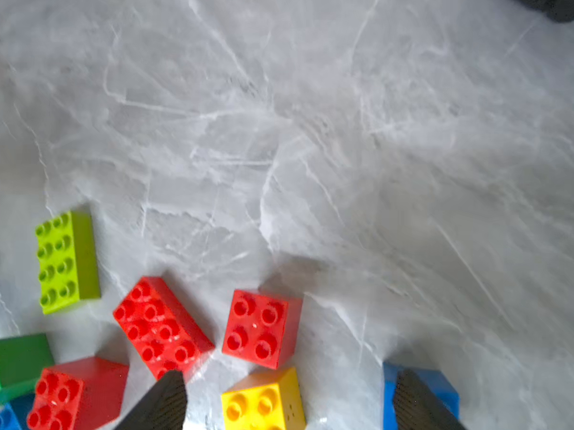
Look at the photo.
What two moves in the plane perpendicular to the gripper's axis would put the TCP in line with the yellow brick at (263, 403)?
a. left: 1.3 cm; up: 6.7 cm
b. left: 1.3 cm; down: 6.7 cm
b
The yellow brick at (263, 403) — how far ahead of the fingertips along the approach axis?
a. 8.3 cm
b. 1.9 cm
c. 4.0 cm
c
